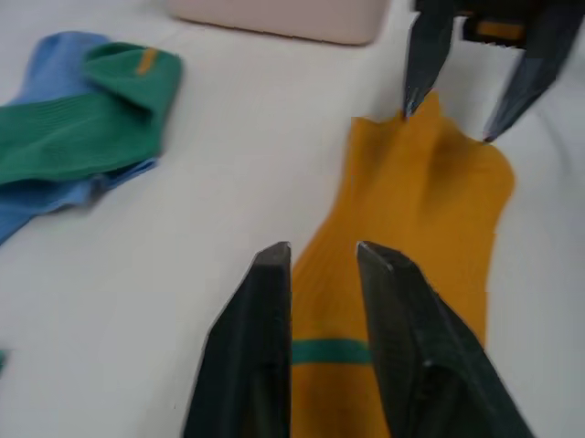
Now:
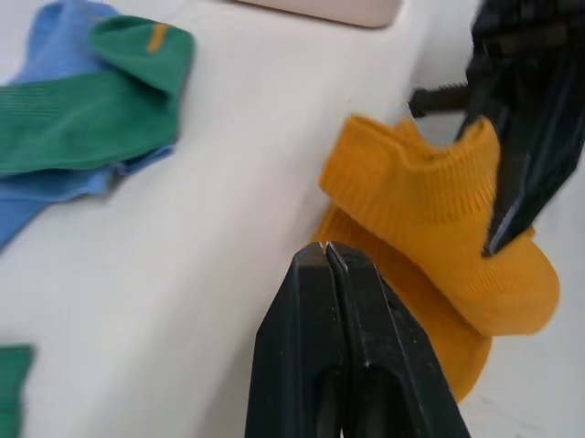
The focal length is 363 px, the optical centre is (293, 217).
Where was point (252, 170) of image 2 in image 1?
[231, 180]
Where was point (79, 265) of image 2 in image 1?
[57, 272]
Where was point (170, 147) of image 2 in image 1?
[154, 160]
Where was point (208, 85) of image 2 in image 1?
[194, 103]
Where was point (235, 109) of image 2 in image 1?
[218, 124]
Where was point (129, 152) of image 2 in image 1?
[110, 165]
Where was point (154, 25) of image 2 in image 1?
[144, 50]
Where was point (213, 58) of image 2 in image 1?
[200, 78]
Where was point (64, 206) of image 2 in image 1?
[48, 218]
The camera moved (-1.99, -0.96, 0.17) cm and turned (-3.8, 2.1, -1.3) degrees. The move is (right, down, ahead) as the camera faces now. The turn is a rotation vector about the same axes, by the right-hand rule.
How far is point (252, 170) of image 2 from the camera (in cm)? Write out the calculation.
Same point in image 1: (231, 180)
Lens distortion: small
Without the rotation = (231, 180) rotated by (3.8, -2.1, 1.3) degrees = (218, 154)
Shift in x = 218 - 252 = -34 px
Pixels from centre = 218 - 293 = -75 px
Depth = (focal length × move right - pixels from centre × move ahead) / shift = (363 × (-1.99) - (-75) × 0.17) / (-34) = (-722.37 - (-12.75)) / (-34) = -709.62 / (-34) = 20.9 cm
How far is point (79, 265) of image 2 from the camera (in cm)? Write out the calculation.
Same point in image 1: (57, 272)
Lens distortion: small
Without the rotation = (57, 272) rotated by (3.8, -2.1, 1.3) degrees = (39, 243)
Shift in x = 39 - 79 = -40 px
Pixels from centre = 39 - 293 = -254 px
Depth = (focal length × move right - pixels from centre × move ahead) / shift = (363 × (-1.99) - (-254) × 0.17) / (-40) = (-722.37 - (-43.18)) / (-40) = -679.19 / (-40) = 17.0 cm
